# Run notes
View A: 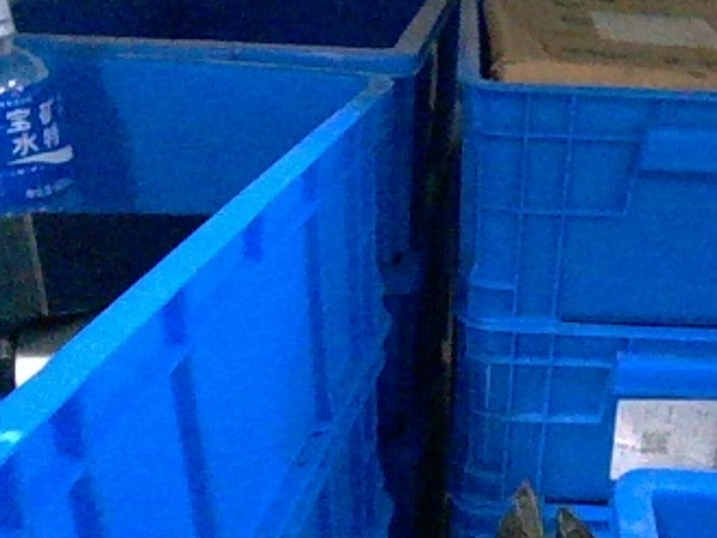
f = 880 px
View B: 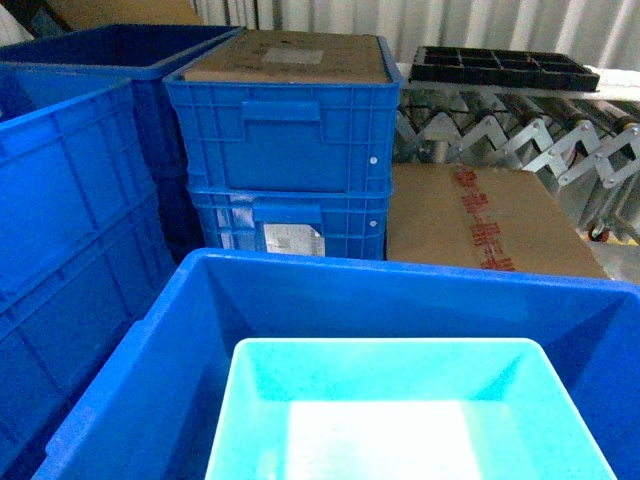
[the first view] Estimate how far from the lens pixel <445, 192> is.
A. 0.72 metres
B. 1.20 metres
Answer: A
